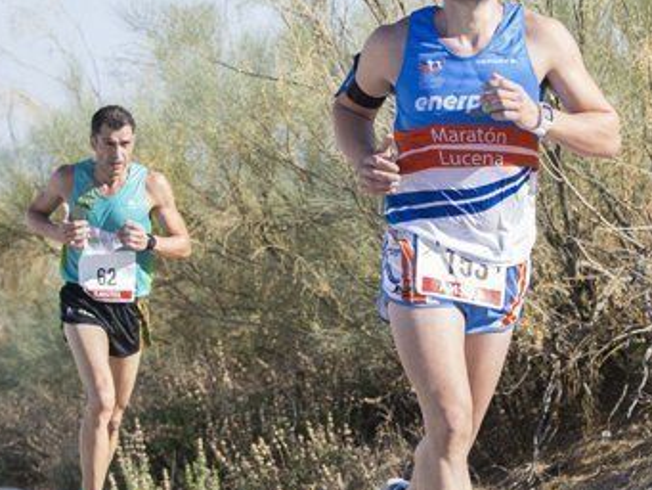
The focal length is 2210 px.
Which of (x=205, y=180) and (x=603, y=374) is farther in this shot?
(x=205, y=180)

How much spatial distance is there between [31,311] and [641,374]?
41.5ft

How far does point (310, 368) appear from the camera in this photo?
1617 centimetres

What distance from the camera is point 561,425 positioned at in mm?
14470

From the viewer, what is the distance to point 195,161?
60.6ft

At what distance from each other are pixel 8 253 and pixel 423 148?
1785 cm

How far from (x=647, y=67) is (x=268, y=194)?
3.99m

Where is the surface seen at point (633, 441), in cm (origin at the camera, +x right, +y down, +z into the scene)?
(190, 121, 1358)

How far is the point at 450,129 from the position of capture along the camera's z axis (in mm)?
6621

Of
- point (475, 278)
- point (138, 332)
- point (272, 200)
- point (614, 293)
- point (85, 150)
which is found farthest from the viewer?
point (85, 150)

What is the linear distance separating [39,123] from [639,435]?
11014 mm

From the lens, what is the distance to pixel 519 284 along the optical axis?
6771 millimetres

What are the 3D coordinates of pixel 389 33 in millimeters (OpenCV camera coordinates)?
(195, -650, 6824)

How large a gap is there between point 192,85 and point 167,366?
2.64 meters

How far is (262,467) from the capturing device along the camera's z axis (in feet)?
46.4

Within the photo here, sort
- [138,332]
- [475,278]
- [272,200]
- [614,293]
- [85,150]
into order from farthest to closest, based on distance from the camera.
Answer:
1. [85,150]
2. [272,200]
3. [614,293]
4. [138,332]
5. [475,278]

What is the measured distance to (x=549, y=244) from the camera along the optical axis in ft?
44.6

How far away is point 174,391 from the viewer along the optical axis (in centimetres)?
1737

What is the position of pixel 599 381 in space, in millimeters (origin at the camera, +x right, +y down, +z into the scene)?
(1764, 881, 14197)

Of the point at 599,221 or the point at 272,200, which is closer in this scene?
the point at 599,221

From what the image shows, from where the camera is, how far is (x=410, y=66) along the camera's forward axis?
6694 millimetres

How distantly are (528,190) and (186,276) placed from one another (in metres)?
11.4

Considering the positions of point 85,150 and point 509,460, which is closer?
point 509,460
